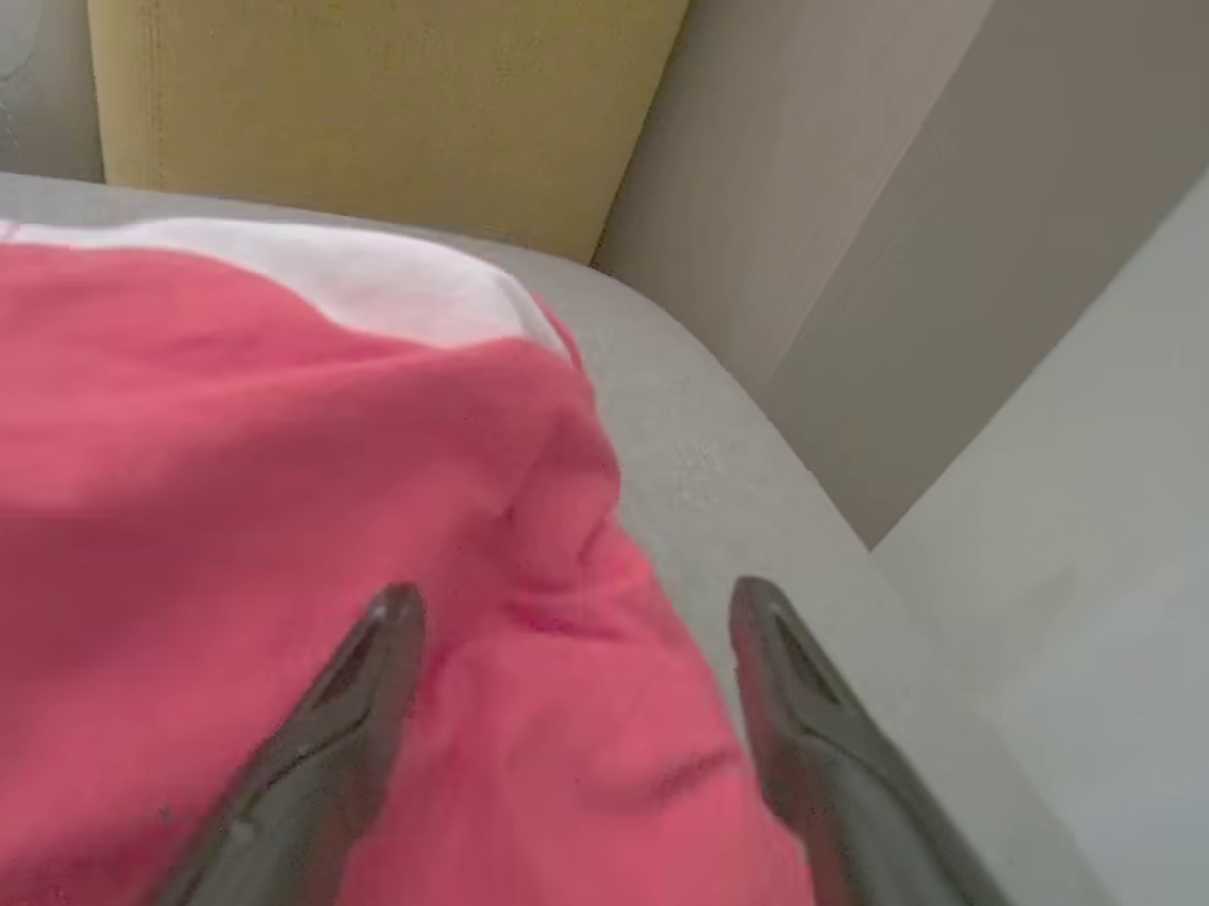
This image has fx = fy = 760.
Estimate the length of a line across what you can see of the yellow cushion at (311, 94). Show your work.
True size ≈ 31.1 cm
Endpoints: (98, 94), (650, 94)
Apparent size = 650 - 98 = 552 px
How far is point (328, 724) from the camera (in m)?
0.081
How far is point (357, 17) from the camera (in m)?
0.364
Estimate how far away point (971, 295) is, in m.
0.447
